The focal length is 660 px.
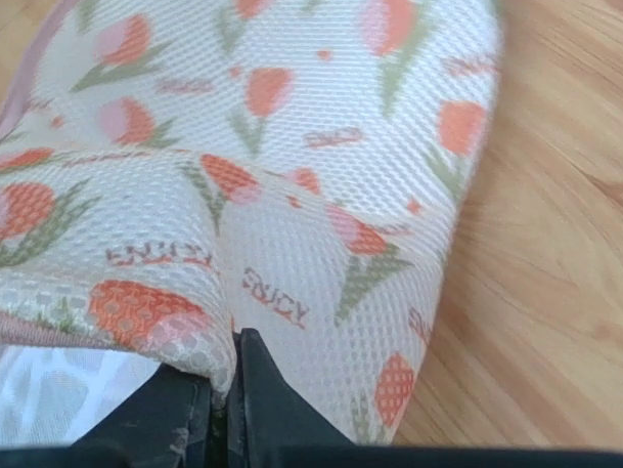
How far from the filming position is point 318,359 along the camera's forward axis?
183mm

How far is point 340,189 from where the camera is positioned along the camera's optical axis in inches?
9.94

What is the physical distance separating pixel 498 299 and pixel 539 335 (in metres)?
0.019

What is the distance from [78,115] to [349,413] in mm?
185

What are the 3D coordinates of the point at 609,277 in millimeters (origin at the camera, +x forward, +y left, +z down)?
(247, -104, 16)

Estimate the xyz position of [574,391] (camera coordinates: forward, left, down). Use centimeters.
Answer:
(23.6, -8.9, 5.5)

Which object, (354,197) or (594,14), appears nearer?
(354,197)

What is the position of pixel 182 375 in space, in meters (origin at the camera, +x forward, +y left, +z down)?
(0.109, 0.022, 0.024)

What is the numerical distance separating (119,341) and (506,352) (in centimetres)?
17.4

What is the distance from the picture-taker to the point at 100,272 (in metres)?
0.119

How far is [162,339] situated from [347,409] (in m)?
0.089

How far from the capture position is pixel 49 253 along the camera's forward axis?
0.123m

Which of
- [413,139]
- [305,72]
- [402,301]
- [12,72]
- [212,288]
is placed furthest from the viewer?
[12,72]

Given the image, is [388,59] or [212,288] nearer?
[212,288]

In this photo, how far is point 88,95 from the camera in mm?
287

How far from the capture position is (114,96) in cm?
28.4

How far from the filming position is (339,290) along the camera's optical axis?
0.644ft

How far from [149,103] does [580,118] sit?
0.564 ft

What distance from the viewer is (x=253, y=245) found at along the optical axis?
0.630ft

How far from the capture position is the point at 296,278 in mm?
192

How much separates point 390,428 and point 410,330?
0.031m

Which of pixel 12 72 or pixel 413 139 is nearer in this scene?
pixel 413 139

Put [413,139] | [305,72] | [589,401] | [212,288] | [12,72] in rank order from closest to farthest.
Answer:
[212,288] < [589,401] < [413,139] < [305,72] < [12,72]
